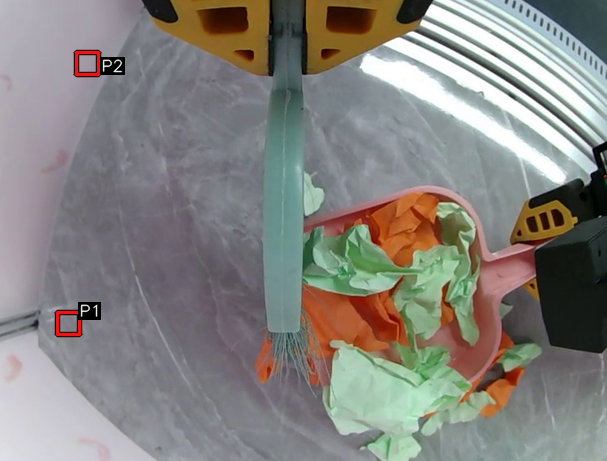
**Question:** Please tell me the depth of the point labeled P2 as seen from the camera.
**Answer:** 42.2 cm

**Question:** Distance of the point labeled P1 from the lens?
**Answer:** 46.7 cm

